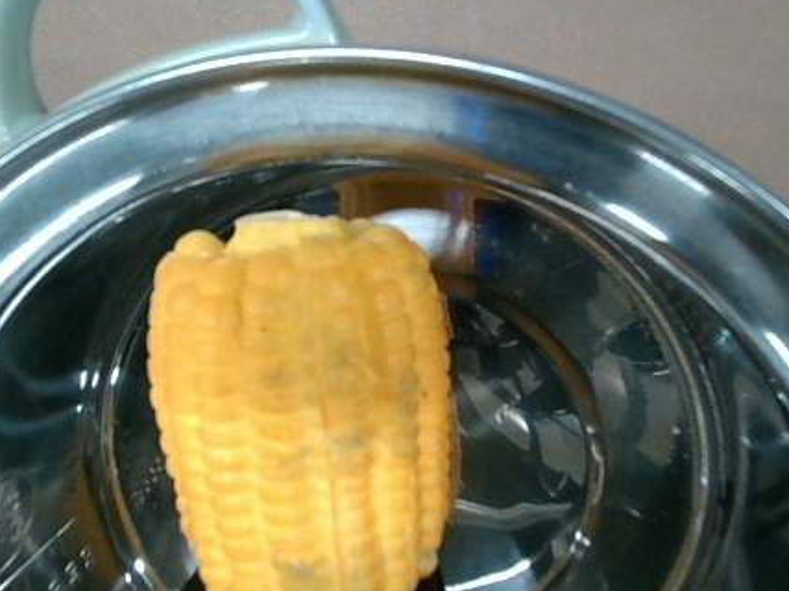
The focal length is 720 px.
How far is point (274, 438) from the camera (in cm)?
10.6
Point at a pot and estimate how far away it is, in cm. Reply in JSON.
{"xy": [712, 449], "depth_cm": 18.9}
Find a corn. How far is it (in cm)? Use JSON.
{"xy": [296, 335], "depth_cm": 10.4}
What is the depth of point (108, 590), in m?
0.211
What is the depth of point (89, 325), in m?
0.184
